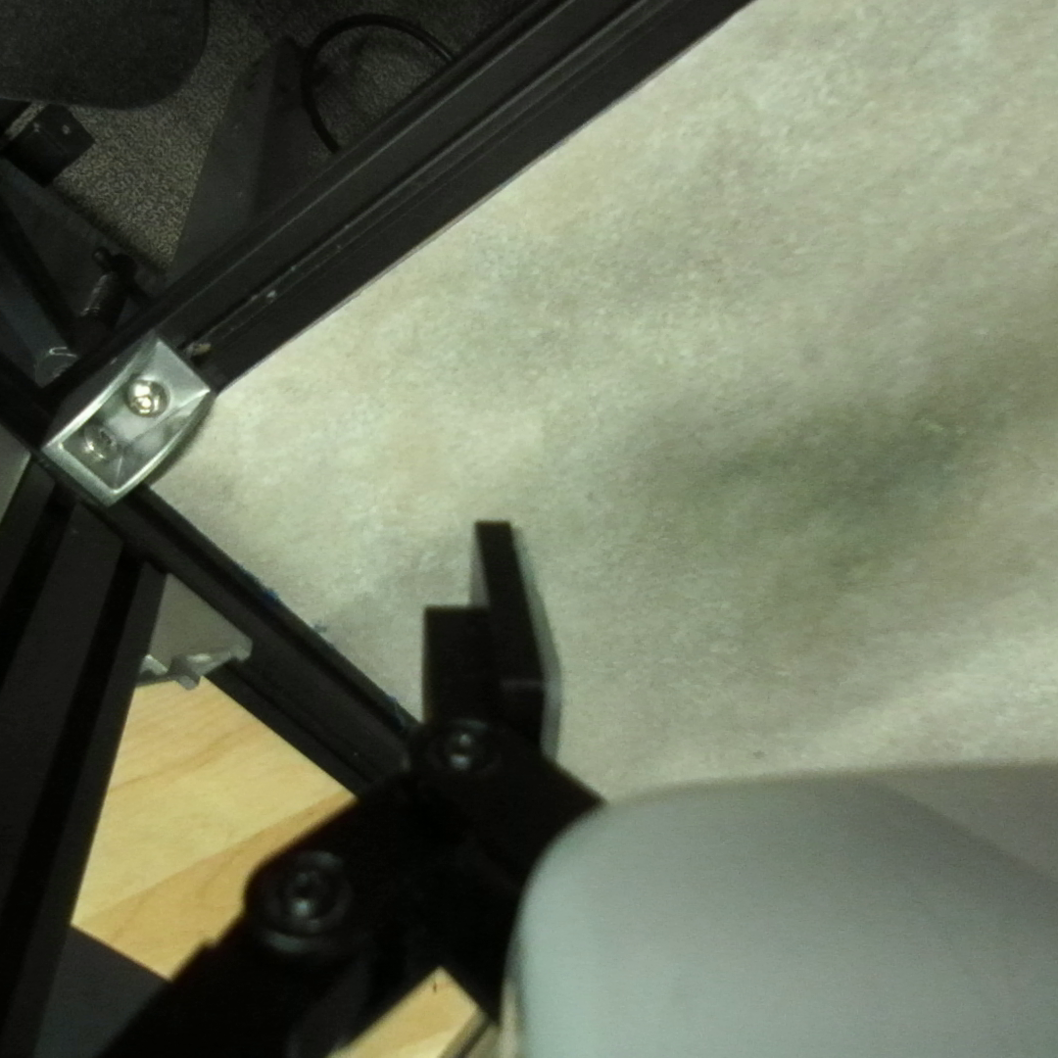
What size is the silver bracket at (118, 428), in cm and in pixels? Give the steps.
Real size ≈ 3.4 cm
Edge pixels: (70, 475), (185, 364)
Size in the image = √((185 - 70)² + (475 - 364)²) = 160 px
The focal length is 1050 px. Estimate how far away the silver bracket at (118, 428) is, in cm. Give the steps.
Depth = focal length × real size / size in the image = 1050 × 3.4 / 160 = 22.3 cm
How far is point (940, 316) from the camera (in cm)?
22.1
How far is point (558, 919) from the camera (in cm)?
7.4
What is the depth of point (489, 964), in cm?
10.9
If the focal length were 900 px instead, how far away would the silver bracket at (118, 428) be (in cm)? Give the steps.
Depth = focal length × real size / size in the image = 900 × 3.4 / 160 = 19.1 cm
